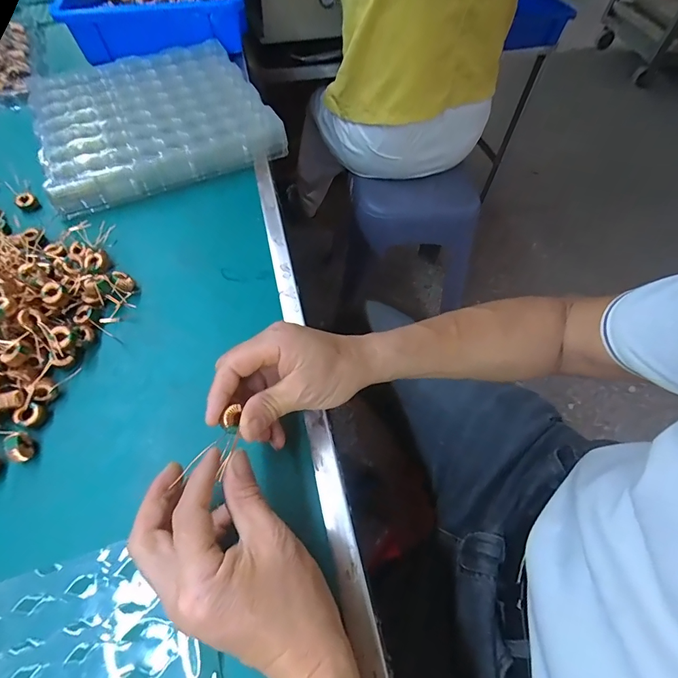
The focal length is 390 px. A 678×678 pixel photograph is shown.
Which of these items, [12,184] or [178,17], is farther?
[178,17]

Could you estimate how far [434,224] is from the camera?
0.894 metres

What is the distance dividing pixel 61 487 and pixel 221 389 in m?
0.167

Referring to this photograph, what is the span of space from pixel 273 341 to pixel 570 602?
29.0 centimetres

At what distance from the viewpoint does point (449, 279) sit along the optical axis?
1.338 metres

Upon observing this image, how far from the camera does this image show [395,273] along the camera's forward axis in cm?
127.7

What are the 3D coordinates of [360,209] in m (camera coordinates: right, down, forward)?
(0.047, -0.285, 0.870)

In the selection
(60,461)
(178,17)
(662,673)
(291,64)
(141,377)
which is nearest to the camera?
(662,673)

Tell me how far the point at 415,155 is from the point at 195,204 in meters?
0.523

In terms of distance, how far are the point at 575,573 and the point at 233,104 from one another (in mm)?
627

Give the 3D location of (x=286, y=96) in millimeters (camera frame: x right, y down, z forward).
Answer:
(-162, -744, 1209)

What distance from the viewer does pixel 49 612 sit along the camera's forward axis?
26.3cm

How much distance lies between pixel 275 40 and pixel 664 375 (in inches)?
38.05

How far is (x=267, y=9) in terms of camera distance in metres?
0.810

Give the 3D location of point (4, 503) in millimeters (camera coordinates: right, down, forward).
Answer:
(-254, 125, 300)

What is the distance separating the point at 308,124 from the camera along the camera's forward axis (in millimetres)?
1067

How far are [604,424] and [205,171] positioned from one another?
1162 millimetres

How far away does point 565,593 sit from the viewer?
11.73 inches

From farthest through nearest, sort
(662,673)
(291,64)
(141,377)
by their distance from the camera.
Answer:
(291,64) → (141,377) → (662,673)

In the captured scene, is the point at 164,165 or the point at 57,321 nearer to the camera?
the point at 57,321

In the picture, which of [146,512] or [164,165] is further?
[164,165]

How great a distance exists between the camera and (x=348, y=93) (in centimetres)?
73.1

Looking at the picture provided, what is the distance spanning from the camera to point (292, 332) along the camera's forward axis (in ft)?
0.951
